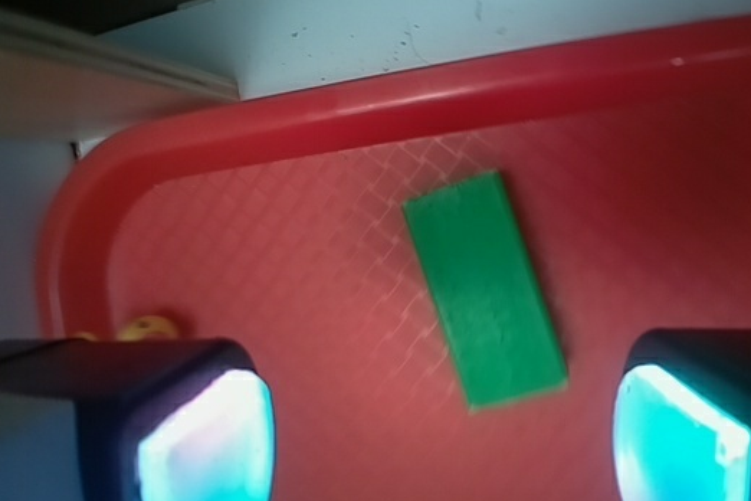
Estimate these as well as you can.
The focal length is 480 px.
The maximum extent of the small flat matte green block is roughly 7 centimeters.
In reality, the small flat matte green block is 3 centimeters wide.
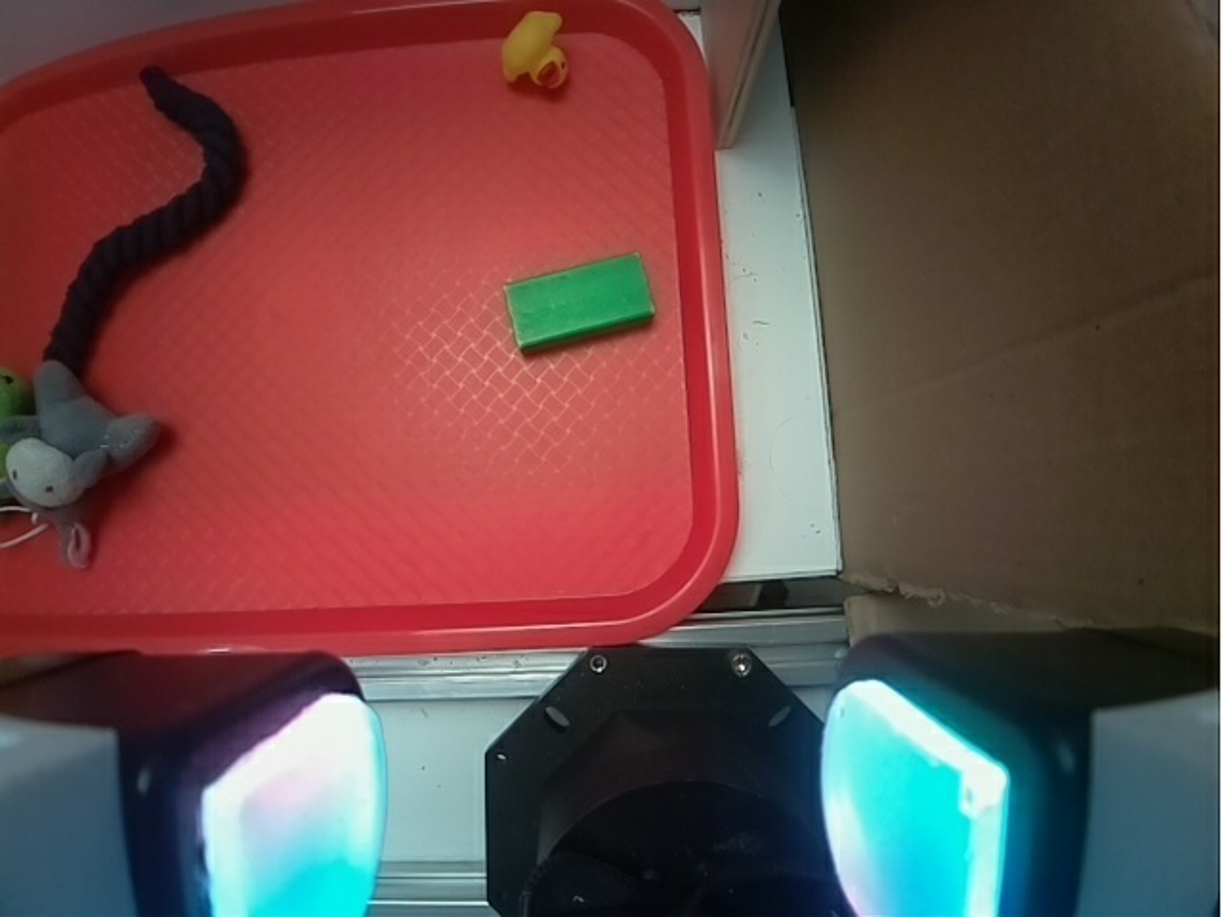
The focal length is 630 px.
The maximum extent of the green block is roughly 6 centimeters.
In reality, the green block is 3 centimeters wide.
